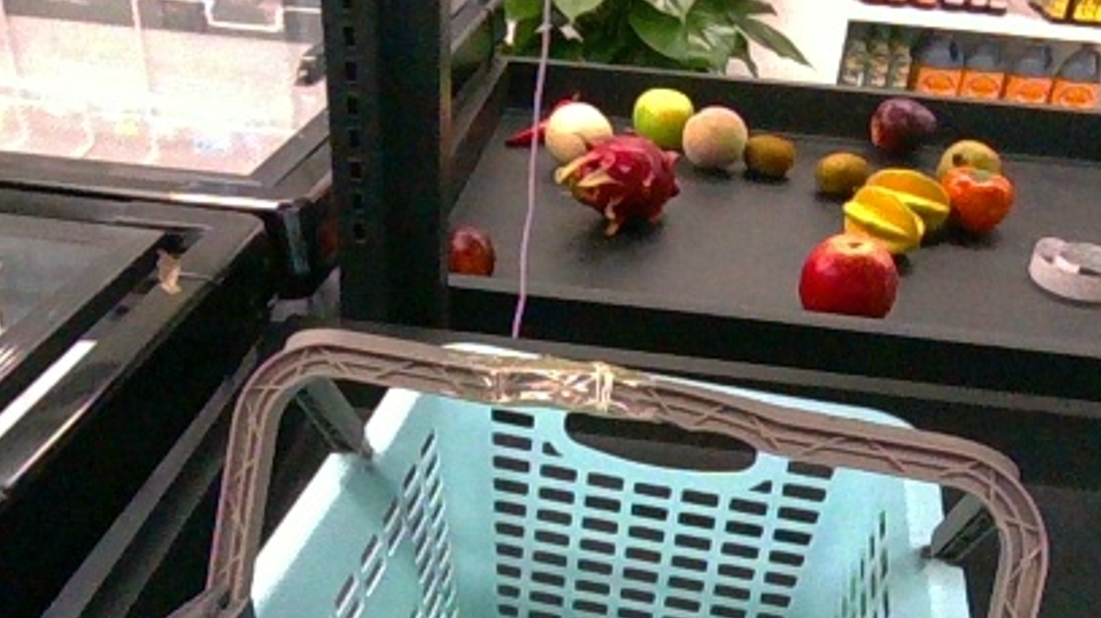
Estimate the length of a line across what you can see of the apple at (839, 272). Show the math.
True size ≈ 9.4 cm
Endpoints: (803, 269), (897, 279)
Size in the image = √((897 − 803)² + (279 − 269)²) = 95 px
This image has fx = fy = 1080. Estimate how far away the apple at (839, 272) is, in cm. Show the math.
Distance = focal length × true size ÷ size in the image = 1080 × 9.4 ÷ 95 = 106.9 cm
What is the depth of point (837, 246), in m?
1.10
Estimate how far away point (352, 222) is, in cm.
87.7
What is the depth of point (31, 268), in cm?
85.3
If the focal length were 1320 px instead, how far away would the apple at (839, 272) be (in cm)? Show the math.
Distance = focal length × true size ÷ size in the image = 1320 × 9.4 ÷ 95 = 130.6 cm
